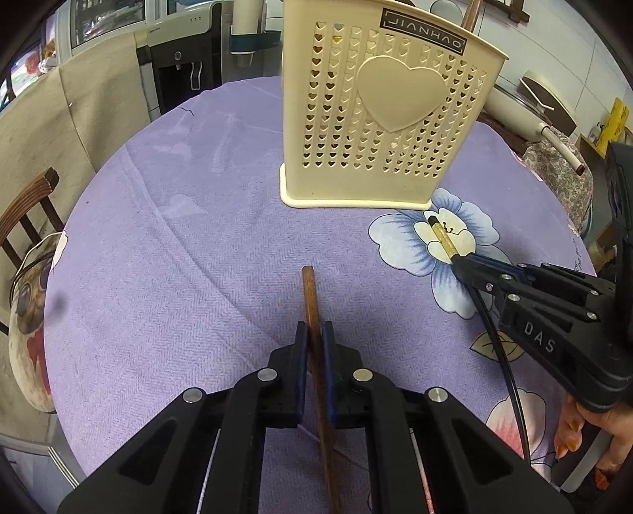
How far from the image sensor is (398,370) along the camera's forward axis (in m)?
0.121

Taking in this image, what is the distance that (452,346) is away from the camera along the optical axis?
0.130 m

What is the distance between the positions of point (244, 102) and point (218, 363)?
1.159 feet

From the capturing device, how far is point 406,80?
0.324 feet

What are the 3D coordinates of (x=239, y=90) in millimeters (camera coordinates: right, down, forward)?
(-133, -304, 323)

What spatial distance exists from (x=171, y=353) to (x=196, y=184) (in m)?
0.145

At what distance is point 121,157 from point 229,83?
25.6 centimetres

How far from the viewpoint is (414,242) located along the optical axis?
173 mm

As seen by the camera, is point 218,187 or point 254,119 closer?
point 218,187

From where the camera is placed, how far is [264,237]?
0.162 meters

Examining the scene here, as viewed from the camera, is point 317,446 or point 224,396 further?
point 317,446

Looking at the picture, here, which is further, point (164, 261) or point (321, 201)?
point (321, 201)

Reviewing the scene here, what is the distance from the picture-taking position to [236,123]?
254 mm

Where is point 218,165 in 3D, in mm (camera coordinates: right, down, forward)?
(-93, -96, 203)

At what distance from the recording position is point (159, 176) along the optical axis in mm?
192

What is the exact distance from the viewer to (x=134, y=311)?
12.1 cm

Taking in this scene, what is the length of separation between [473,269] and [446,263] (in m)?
0.028

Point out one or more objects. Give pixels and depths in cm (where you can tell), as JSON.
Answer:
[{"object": "brown wooden chopstick", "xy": [309, 292], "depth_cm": 13.9}, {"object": "purple flowered tablecloth", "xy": [178, 257], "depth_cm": 14.6}, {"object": "wooden chair", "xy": [26, 200]}, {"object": "pug cushion", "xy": [31, 316]}, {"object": "cream utensil holder", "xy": [379, 118], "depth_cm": 12.2}, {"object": "wooden utensil handle", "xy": [470, 15]}]
